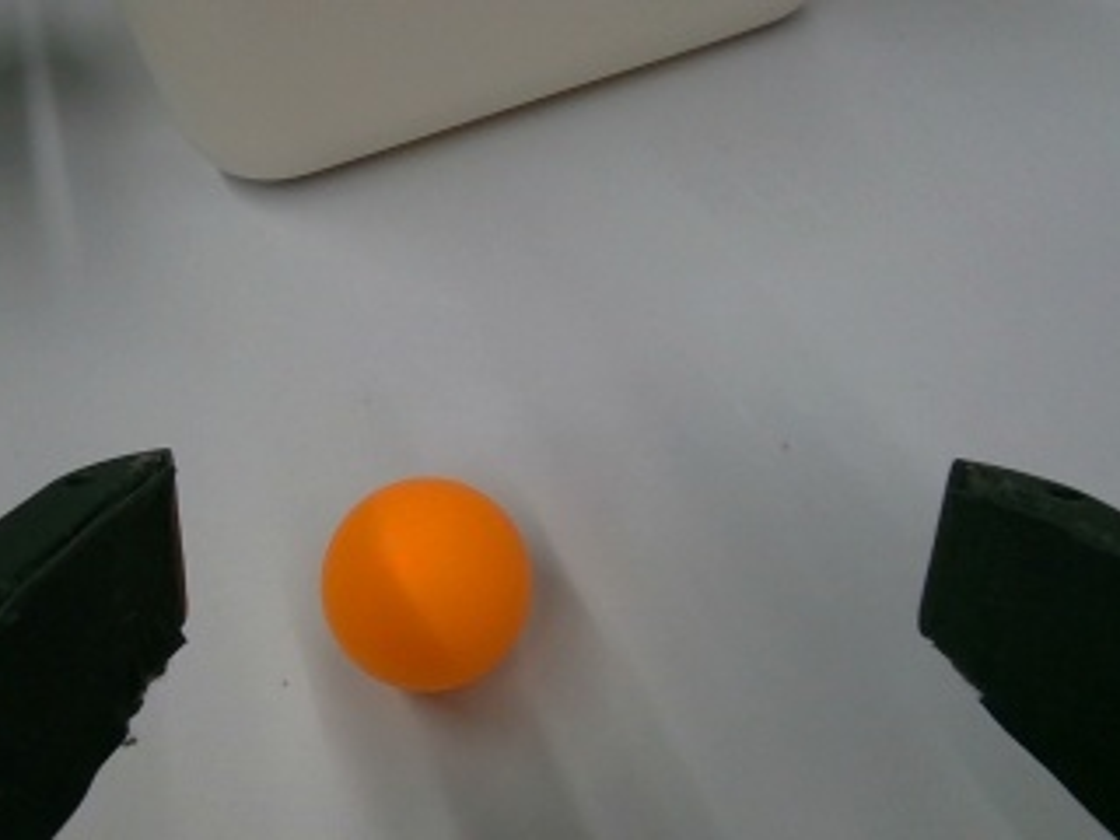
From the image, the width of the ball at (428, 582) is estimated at 38 mm.
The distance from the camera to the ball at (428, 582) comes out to 133 mm.
